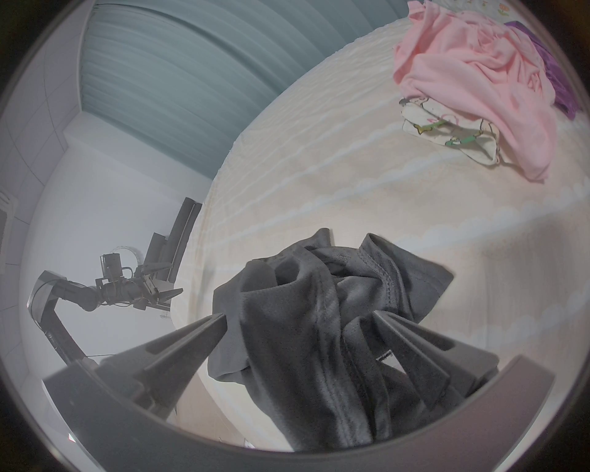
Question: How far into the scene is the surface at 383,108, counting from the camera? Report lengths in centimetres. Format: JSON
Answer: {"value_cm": 18.0}

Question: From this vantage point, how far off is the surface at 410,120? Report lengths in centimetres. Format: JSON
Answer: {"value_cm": 12.5}

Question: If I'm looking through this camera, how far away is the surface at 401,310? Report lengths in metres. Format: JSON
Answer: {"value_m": 0.089}

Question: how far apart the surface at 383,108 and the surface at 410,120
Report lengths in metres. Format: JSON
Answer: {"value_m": 0.087}

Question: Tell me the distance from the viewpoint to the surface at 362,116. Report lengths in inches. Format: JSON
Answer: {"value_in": 8.1}

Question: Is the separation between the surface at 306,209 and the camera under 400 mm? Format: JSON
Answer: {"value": true}

